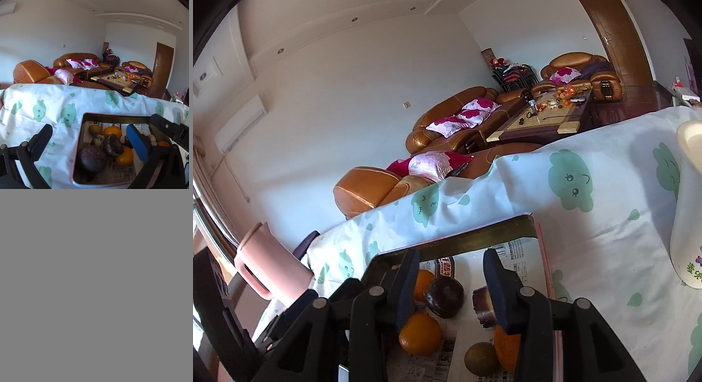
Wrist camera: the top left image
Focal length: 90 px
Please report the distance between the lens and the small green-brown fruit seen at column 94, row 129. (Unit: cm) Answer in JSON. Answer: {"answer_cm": 19.1}
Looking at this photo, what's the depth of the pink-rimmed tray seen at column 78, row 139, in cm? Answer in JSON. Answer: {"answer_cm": 13.4}
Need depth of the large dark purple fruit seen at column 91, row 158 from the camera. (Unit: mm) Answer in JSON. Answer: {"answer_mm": 101}
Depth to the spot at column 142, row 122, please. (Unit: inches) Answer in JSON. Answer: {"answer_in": 8.6}
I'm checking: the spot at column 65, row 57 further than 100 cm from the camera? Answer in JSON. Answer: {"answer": true}
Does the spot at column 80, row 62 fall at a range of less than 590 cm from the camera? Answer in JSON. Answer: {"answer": true}
